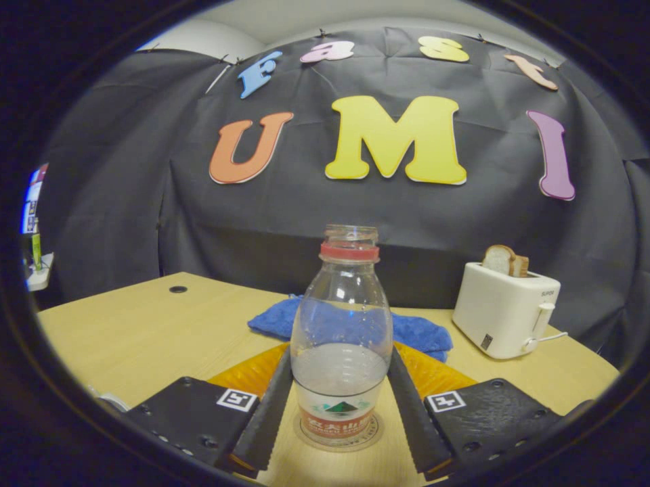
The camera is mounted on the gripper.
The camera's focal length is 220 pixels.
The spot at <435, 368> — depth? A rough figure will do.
0.09 m
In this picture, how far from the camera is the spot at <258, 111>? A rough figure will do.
0.67 m
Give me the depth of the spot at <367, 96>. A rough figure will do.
0.50 m
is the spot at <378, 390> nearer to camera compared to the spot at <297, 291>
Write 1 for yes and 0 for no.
1
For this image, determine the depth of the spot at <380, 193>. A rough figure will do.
0.50 m
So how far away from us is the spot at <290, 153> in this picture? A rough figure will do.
0.59 m
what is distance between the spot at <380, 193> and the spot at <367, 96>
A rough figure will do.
0.37 m
